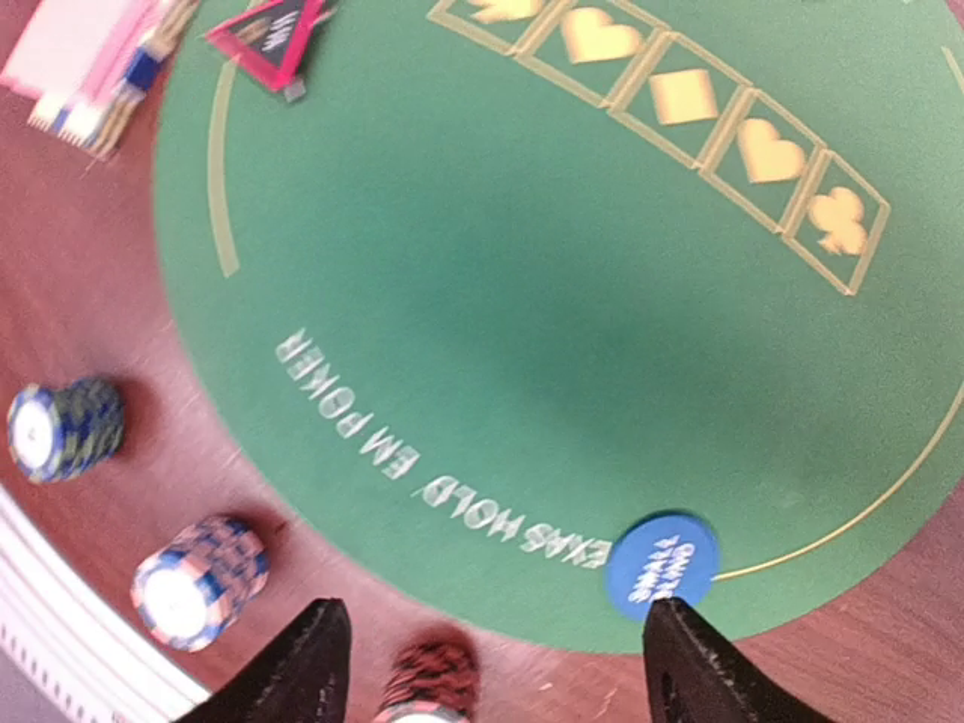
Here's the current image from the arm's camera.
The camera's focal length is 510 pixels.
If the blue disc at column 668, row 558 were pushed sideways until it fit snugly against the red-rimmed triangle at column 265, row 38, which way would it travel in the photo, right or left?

Left.

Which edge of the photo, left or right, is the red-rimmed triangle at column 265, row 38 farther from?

Right.

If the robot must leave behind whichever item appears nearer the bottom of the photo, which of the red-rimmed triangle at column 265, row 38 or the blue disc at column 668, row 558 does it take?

The red-rimmed triangle.

